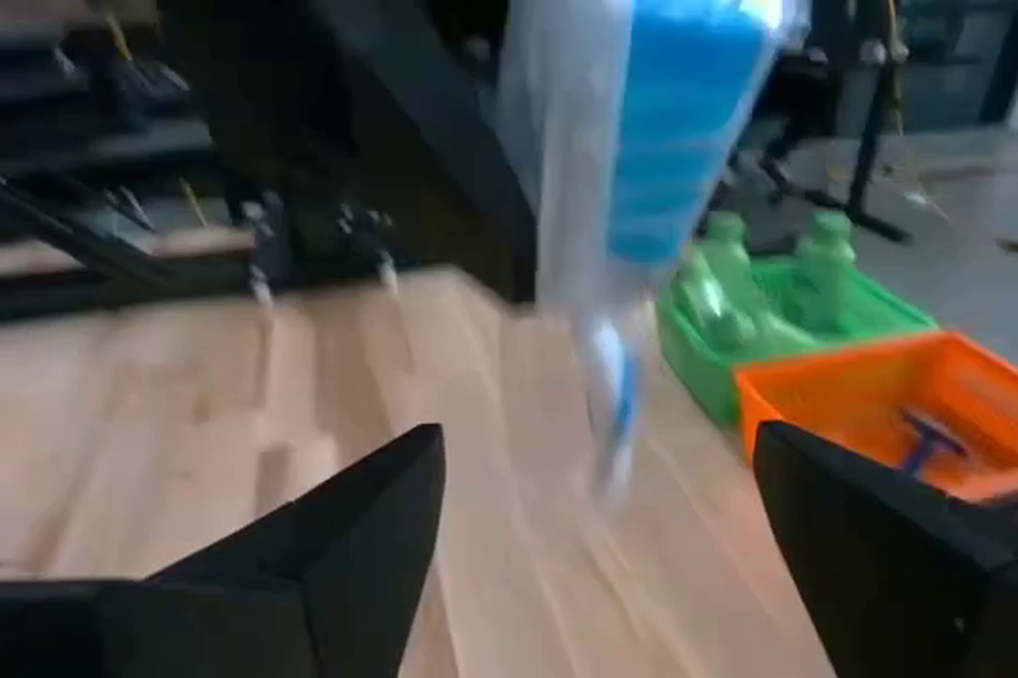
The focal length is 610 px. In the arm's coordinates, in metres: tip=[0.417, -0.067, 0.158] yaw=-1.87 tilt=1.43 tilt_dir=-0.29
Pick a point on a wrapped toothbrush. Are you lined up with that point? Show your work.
Wrapped toothbrush: pixel (655, 130)
Going straight down, the gripper lands at: (612, 441)
Gap right in the image ≈ 0.001 m
Gap up in the image ≈ -0.029 m (measured parallel to the ground, though from here the point appears above the landing spot)
Image right, in the arm's axes = (cos(yaw), sin(yaw)) = (cos(-1.87), sin(-1.87)) = (-0.295, -0.956)
Image up, in the arm's axes = (-sin(yaw), cos(yaw)) = (0.956, -0.295)
Move = gap right × image right + gap up × image up = 0.001 × (-0.295, -0.956) + (-0.029) × (0.956, -0.295) = (-0.028, 0.008) m
Goal = tip + move = (0.417, -0.067) + (-0.028, 0.008) = (0.389, -0.059) m
Distance to move = √((-0.028)² + 0.008²) = 0.029 m
Lined up (within 0.02 m)? 0.029 ≥ 0.02, so no
